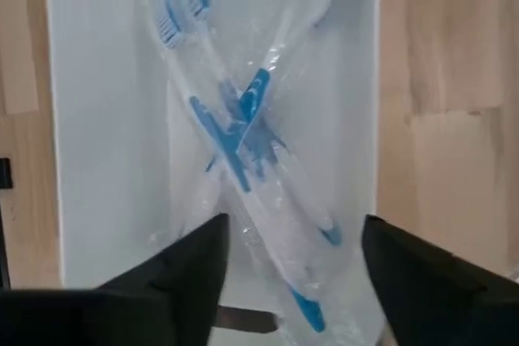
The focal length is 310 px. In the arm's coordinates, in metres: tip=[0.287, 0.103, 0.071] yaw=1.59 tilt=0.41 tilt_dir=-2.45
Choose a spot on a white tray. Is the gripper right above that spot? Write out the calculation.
White tray: pixel (104, 143)
Where the gripper would land: (319, 201)
Error right in the picture ≈ -0.104 m
Error up in the picture ≈ 0.032 m
Picture right, in the arm's axes = (cos(yaw), sin(yaw)) = (cos(1.59), sin(1.59)) = (-0.019, 1.000)
Picture up, in the arm's axes = (-sin(yaw), cos(yaw)) = (-1.000, -0.019)
Move = error right · picture right + error up · picture up = -0.104 · (-0.019, 1.000) + 0.032 · (-1.000, -0.019) = (-0.030, -0.105) m
Goal = tip + move = (0.287, 0.103) + (-0.030, -0.105) = (0.257, -0.002) m
Length of the move = √((-0.030)² + (-0.105)²) = 0.109 m
Lined up (within 0.02 m)? 0.109 ≥ 0.02, so no
